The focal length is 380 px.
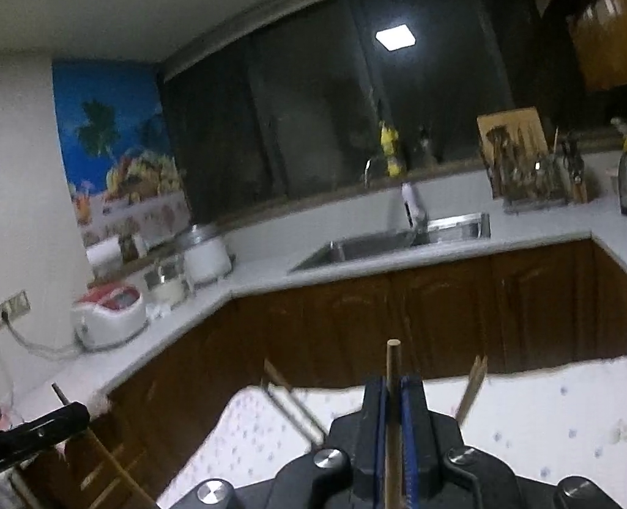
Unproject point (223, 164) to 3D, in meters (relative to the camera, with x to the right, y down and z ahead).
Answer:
(-0.546, -0.532, 2.159)

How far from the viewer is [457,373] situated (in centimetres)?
120.0

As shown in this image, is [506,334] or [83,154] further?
[83,154]

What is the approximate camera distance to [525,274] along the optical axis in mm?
1039

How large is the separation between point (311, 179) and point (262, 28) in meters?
0.963

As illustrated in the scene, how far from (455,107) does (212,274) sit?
4.593 feet

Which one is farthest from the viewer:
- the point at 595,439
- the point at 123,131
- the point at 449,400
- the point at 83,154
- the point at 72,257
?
the point at 123,131

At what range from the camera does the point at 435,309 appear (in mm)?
1183

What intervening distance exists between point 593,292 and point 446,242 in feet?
1.755

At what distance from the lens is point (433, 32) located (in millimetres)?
1555

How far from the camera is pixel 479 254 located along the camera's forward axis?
3.558ft

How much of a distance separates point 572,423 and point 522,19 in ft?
5.925

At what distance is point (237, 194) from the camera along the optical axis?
7.108 feet

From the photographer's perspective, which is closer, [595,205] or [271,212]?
[595,205]

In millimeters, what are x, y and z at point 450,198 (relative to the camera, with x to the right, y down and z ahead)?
(598, -255, 1579)

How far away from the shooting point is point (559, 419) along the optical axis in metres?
0.381

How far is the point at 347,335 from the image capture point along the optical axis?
1.342 m

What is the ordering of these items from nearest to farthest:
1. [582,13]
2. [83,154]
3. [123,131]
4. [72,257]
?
1. [582,13]
2. [72,257]
3. [83,154]
4. [123,131]

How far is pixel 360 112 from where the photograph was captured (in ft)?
5.888

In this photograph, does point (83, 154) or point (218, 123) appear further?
point (218, 123)

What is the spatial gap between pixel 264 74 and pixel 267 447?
1.927 m

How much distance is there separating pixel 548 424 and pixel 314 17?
6.798 ft

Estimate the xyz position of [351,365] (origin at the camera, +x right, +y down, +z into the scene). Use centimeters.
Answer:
(13.6, 41.7, 136.6)
